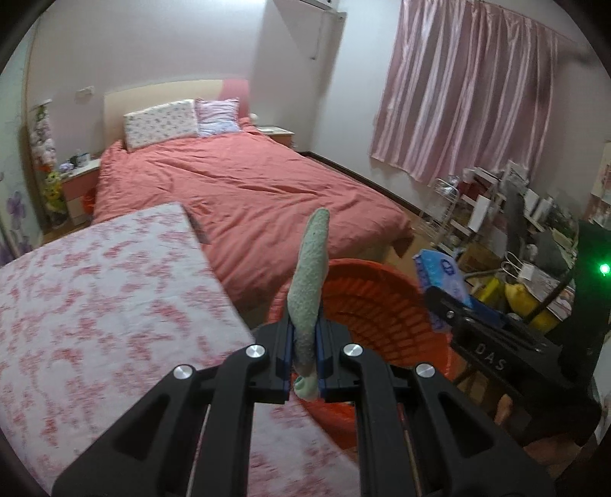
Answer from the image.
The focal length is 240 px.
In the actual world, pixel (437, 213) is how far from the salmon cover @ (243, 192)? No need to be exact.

about 186 centimetres

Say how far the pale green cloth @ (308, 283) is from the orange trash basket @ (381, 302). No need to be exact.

about 35 centimetres

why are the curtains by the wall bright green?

they aren't green, they're pink

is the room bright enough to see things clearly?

yes, it's fairly well lit, though the gripper itself looks very dark.

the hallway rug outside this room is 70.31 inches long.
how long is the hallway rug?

70.31 inches

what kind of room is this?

it looks like a bedroom, with a bed against the far wall.

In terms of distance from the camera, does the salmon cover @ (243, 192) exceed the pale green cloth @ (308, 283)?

yes

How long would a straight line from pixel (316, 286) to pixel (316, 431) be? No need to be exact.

about 17 centimetres

